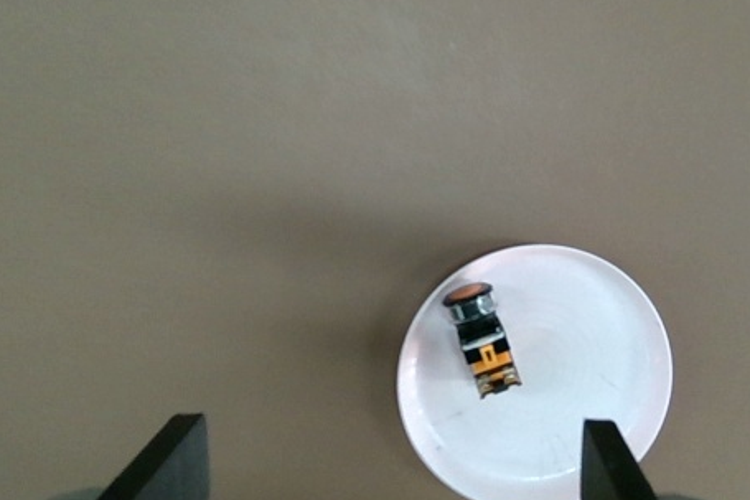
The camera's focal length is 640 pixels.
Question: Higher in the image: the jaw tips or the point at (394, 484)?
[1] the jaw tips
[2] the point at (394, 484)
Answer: [1] the jaw tips

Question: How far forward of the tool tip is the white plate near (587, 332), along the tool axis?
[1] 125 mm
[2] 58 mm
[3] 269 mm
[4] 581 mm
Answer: [3] 269 mm

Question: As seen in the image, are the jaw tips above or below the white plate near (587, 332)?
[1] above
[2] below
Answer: [2] below

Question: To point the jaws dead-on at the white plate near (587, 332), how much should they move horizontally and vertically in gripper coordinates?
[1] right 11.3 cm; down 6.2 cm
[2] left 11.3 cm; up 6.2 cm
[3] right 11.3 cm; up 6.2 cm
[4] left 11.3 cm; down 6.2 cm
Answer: [1] right 11.3 cm; down 6.2 cm

